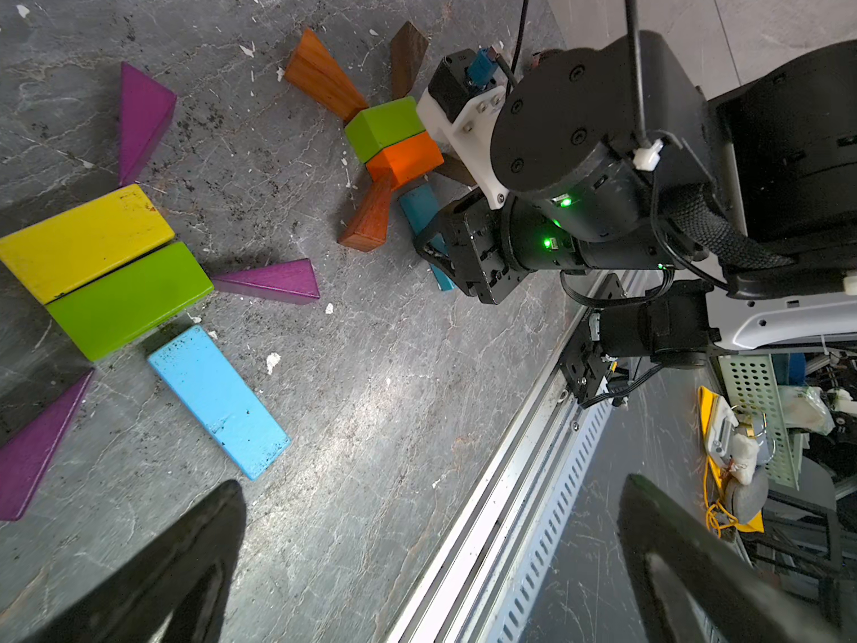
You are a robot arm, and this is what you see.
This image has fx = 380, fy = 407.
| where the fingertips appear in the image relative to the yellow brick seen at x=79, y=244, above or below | below |
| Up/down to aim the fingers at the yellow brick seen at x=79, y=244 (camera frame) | up |
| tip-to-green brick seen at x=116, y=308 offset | left by 0.148 meters; up by 0.001 meters; forward by 0.092 meters |
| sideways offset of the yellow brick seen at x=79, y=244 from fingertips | left by 0.161 meters |
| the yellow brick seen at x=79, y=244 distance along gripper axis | 0.100 meters |
